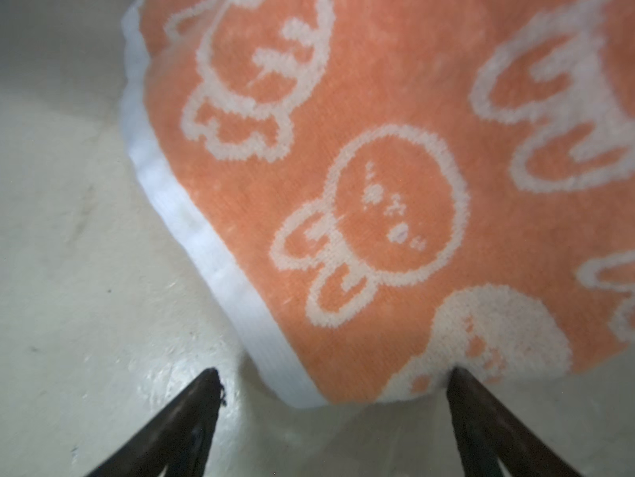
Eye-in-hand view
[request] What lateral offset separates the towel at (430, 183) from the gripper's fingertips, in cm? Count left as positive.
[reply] -3.1
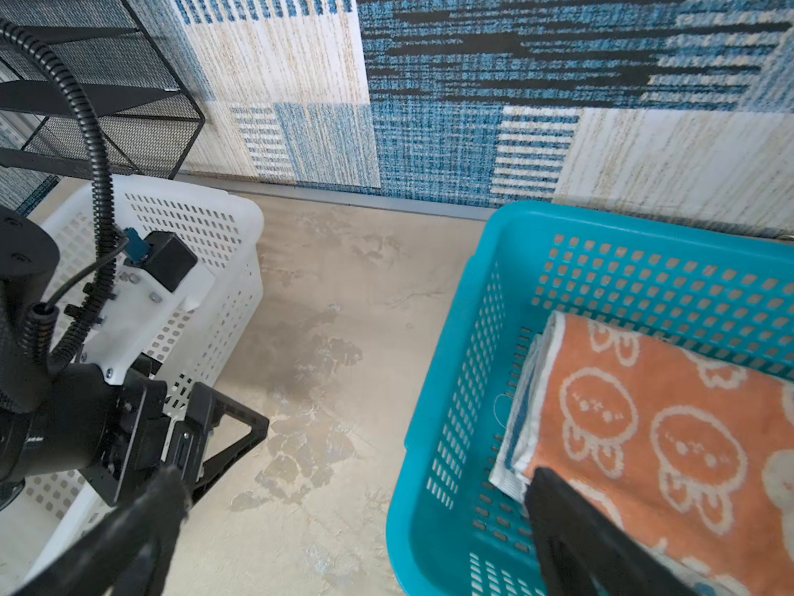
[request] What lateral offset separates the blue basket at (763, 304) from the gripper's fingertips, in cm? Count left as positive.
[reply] -28.5
